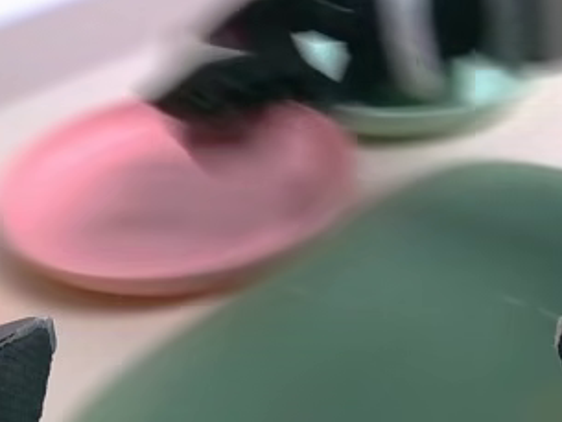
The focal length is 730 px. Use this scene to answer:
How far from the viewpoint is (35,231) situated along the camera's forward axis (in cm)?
37.4

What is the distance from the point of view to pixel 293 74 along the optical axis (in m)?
0.34

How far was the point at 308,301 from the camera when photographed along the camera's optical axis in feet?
1.06

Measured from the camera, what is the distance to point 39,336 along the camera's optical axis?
0.300 feet

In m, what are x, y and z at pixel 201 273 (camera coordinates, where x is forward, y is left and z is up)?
(0.313, 0.034, -0.027)

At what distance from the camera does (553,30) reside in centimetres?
28.6

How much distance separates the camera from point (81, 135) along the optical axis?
44.2cm

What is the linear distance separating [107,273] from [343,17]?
0.15 m

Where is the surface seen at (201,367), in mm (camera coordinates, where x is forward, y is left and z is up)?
(291, 32, -64)

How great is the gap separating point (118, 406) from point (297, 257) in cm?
11.5

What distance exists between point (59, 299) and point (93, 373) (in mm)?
57

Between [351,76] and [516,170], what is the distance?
0.12m

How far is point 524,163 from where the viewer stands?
1.341 ft

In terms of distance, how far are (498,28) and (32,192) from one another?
0.837 feet

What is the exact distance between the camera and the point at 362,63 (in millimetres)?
322

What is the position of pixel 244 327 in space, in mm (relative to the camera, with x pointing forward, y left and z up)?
(311, 16, -50)

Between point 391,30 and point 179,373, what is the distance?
16.1 cm

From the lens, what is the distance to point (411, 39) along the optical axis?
0.30m
